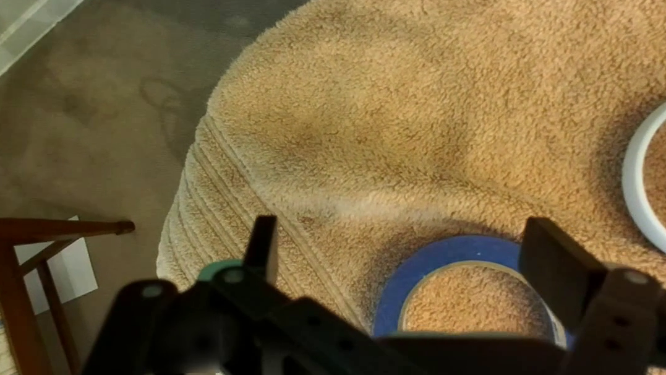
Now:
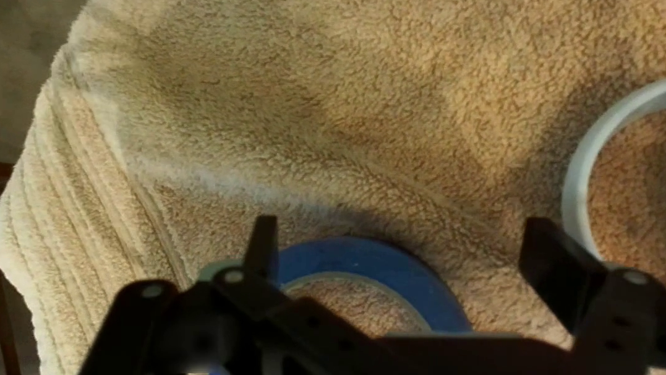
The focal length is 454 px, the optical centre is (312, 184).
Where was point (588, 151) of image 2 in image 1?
[638, 150]
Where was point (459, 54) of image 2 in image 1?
[524, 90]
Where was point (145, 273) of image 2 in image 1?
[298, 285]
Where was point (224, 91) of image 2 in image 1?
[344, 139]
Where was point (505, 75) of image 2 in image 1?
[562, 101]
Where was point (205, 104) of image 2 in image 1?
[334, 150]
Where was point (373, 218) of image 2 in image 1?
[481, 219]
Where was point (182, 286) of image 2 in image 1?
[330, 291]
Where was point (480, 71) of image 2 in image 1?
[542, 100]
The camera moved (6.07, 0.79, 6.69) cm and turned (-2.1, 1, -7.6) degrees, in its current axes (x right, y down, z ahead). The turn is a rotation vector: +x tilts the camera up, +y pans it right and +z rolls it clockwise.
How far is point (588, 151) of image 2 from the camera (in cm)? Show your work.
In image 1: (638, 150)
Lens distortion: small
Without the rotation = (638, 150) rotated by (2.1, -1, 7.6) degrees = (629, 176)
Parallax in x = 629 - 588 = 41 px
Pixels from centre = 629 - 312 = 317 px
Depth = (focal length · move right - pixels from centre · move ahead) / parallax = (454 · 6.07 - 317 · 6.69) / 41 = (2755.78 - 2120.73) / 41 = 635.05 / 41 = 15.5 cm
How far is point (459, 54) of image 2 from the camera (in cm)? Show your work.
In image 1: (524, 90)
Lens distortion: small
Without the rotation = (524, 90) rotated by (2.1, -1, 7.6) degrees = (528, 102)
Parallax in x = 528 - 459 = 69 px
Pixels from centre = 528 - 312 = 216 px
Depth = (focal length · move right - pixels from centre · move ahead) / parallax = (454 · 6.07 - 216 · 6.69) / 69 = (2755.78 - 1445.04) / 69 = 1310.74 / 69 = 19.0 cm
